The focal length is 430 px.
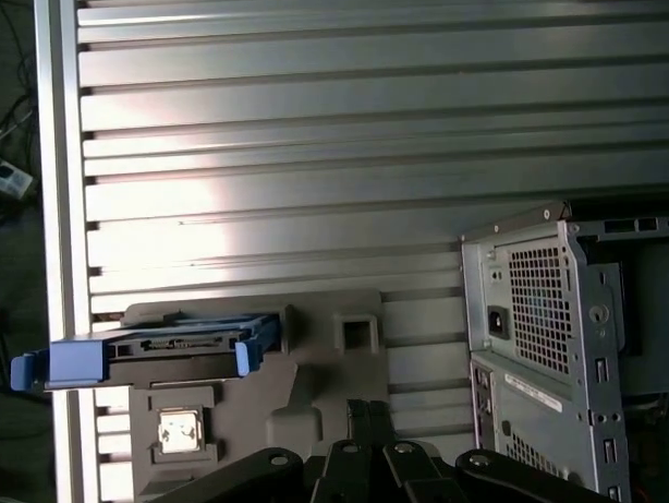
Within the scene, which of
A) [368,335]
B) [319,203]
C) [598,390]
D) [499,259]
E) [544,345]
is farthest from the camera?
[319,203]

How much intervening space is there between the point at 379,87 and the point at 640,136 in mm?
243

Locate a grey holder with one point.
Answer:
(317,388)

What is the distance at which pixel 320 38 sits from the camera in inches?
15.31

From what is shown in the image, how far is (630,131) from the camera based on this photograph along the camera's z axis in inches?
15.32

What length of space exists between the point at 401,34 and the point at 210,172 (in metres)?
0.212

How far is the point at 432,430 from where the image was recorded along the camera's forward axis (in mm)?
370

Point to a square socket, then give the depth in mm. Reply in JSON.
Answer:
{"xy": [356, 334], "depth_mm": 354}

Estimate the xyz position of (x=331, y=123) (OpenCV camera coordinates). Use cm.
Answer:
(-0.2, -11.3, 38.4)

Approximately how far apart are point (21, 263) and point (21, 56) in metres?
0.588

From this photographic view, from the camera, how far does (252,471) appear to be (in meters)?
0.100

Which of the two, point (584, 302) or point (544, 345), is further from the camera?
point (544, 345)

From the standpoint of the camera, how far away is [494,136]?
1.267ft

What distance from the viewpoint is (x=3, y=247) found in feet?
3.929

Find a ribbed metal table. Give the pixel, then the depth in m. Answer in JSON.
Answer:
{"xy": [317, 121], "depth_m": 0.384}

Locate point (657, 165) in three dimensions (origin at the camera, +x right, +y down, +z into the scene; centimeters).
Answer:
(29.5, -7.9, 38.8)

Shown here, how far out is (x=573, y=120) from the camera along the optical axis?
0.389 metres

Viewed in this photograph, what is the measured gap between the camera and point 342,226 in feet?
1.243

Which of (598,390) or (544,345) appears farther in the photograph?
(544,345)

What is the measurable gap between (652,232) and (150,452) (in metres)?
0.378
